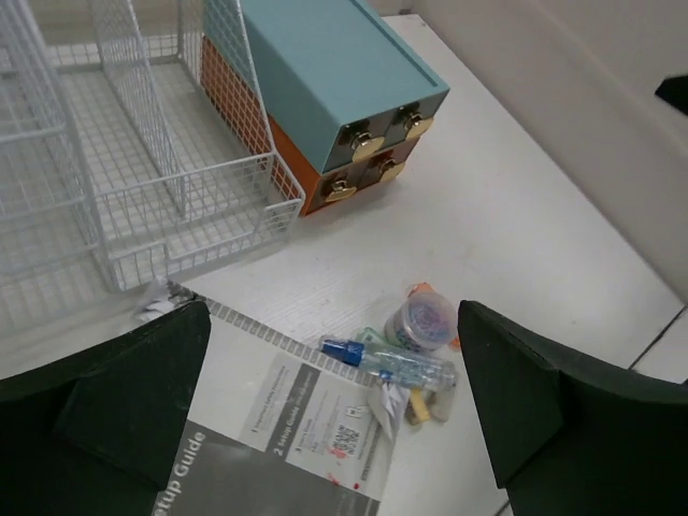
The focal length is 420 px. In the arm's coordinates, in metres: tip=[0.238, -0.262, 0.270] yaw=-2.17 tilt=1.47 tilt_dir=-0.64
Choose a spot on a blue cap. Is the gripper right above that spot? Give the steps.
Blue cap: at (347, 352)
Spot straight below the gripper: (242, 439)
Offset right in the picture ≈ 0.085 m
Offset up in the picture ≈ 0.079 m
Picture right, in the arm's axes = (cos(yaw), sin(yaw)) = (cos(-2.17), sin(-2.17)) = (-0.564, -0.826)
Picture up, in the arm's axes = (-sin(yaw), cos(yaw)) = (0.826, -0.564)
Move = offset right · picture right + offset up · picture up = 0.085 · (-0.564, -0.826) + 0.079 · (0.826, -0.564) = (0.017, -0.115) m
New position = tip + move = (0.238, -0.262) + (0.017, -0.115) = (0.255, -0.377) m
Distance to move = √(0.017² + (-0.115)²) = 0.116 m
Lined up (within 0.02 m)? 0.116 ≥ 0.02, so no
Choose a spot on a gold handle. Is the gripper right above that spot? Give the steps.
Gold handle: at (363, 145)
Spot straight below the gripper: (242, 439)
Offset right in the picture ≈ 0.069 m
Offset up in the picture ≈ 0.247 m
Picture right, in the arm's axes = (cos(yaw), sin(yaw)) = (cos(-2.17), sin(-2.17)) = (-0.564, -0.826)
Picture up, in the arm's axes = (-sin(yaw), cos(yaw)) = (0.826, -0.564)
Move = offset right · picture right + offset up · picture up = 0.069 · (-0.564, -0.826) + 0.247 · (0.826, -0.564) = (0.165, -0.196) m
New position = tip + move = (0.238, -0.262) + (0.165, -0.196) = (0.403, -0.458) m
Distance to move = √(0.165² + (-0.196)²) = 0.256 m
Lined up (within 0.02 m)? 0.256 ≥ 0.02, so no
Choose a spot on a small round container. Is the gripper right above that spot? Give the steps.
Small round container: at (424, 325)
Spot straight below the gripper: (242, 439)
Offset right in the picture ≈ 0.160 m
Offset up in the picture ≈ 0.109 m
Picture right, in the arm's axes = (cos(yaw), sin(yaw)) = (cos(-2.17), sin(-2.17)) = (-0.564, -0.826)
Picture up, in the arm's axes = (-sin(yaw), cos(yaw)) = (0.826, -0.564)
Move = offset right · picture right + offset up · picture up = 0.160 · (-0.564, -0.826) + 0.109 · (0.826, -0.564) = (0.000, -0.194) m
New position = tip + move = (0.238, -0.262) + (0.000, -0.194) = (0.238, -0.456) m
Distance to move = √(0.000² + (-0.194)²) = 0.194 m
Lined up (within 0.02 m)? 0.194 ≥ 0.02, so no
